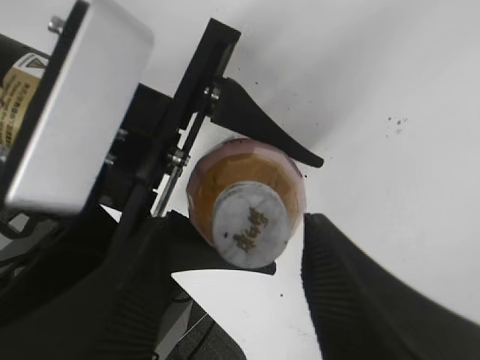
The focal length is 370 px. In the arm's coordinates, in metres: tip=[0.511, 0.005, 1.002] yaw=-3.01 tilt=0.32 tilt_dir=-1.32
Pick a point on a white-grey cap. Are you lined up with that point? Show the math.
White-grey cap: at (250, 221)
Where the gripper would land: (238, 235)
Gap right in the image ≈ 0.005 m
Gap up in the image ≈ 0.004 m
Image right, in the arm's axes = (cos(yaw), sin(yaw)) = (cos(-3.01), sin(-3.01)) = (-0.991, -0.131)
Image up, in the arm's axes = (-sin(yaw), cos(yaw)) = (0.131, -0.991)
Move = gap right · image right + gap up · image up = 0.005 · (-0.991, -0.131) + 0.004 · (0.131, -0.991) = (-0.004, -0.005) m
Target = tip + move = (0.511, 0.005) + (-0.004, -0.005) = (0.507, 0.000) m
Distance to move = √((-0.004)² + (-0.005)²) = 0.006 m
Lined up (within 0.02 m)? 0.006 < 0.02, so yes
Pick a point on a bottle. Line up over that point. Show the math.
Bottle: at (245, 189)
Where the gripper would land: (238, 235)
Gap right in the image ≈ 0.003 m
Gap up in the image ≈ 0.016 m
Image right, in the arm's axes = (cos(yaw), sin(yaw)) = (cos(-3.01), sin(-3.01)) = (-0.991, -0.131)
Image up, in the arm's axes = (-sin(yaw), cos(yaw)) = (0.131, -0.991)
Move = gap right · image right + gap up · image up = 0.003 · (-0.991, -0.131) + 0.016 · (0.131, -0.991) = (-0.001, -0.016) m
Target = tip + move = (0.511, 0.005) + (-0.001, -0.016) = (0.510, -0.011) m
Distance to move = √((-0.001)² + (-0.016)²) = 0.016 m
Already lined up (within 0.02 m)? 0.016 < 0.02, so yes
